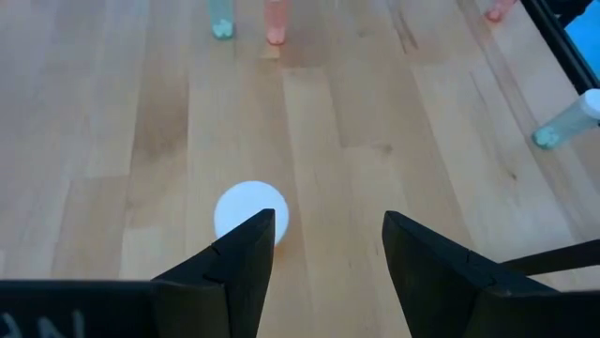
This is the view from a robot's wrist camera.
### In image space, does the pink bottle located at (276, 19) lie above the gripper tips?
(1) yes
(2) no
(1) yes

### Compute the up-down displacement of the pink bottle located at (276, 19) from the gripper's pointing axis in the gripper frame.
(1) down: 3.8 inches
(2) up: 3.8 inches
(2) up: 3.8 inches

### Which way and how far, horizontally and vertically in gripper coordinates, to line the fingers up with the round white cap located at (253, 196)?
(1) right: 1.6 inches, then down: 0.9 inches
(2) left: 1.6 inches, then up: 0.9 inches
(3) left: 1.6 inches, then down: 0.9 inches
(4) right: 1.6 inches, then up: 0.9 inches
(3) left: 1.6 inches, then down: 0.9 inches

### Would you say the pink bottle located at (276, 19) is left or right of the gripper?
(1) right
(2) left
(2) left

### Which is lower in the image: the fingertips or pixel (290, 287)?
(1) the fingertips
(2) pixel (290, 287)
(2) pixel (290, 287)

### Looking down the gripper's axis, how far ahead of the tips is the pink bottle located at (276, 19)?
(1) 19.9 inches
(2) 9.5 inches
(2) 9.5 inches

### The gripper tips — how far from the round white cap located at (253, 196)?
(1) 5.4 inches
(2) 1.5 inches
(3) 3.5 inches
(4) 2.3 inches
(3) 3.5 inches

